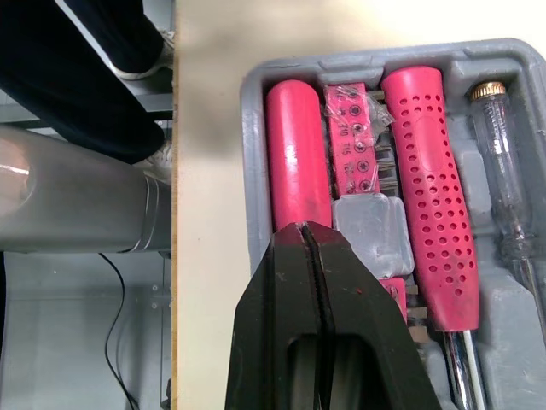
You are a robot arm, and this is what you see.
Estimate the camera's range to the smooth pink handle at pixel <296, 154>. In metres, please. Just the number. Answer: 0.127
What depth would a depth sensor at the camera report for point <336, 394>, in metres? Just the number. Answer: 0.061
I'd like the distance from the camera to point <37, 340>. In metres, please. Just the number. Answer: 0.852
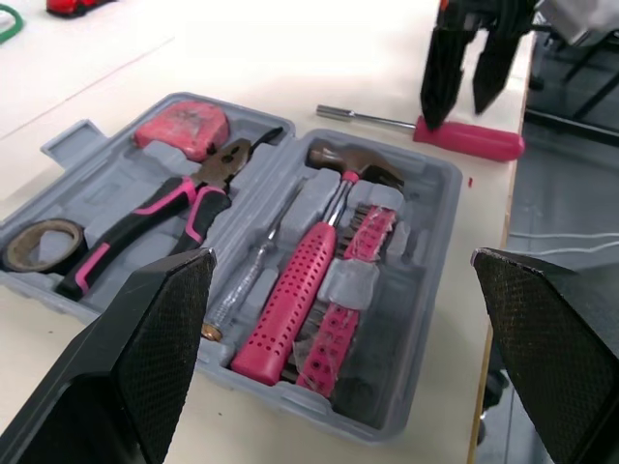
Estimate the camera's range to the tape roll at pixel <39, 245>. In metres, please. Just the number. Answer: 0.221
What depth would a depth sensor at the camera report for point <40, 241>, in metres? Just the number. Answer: 0.223
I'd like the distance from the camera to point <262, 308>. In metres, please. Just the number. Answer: 0.204
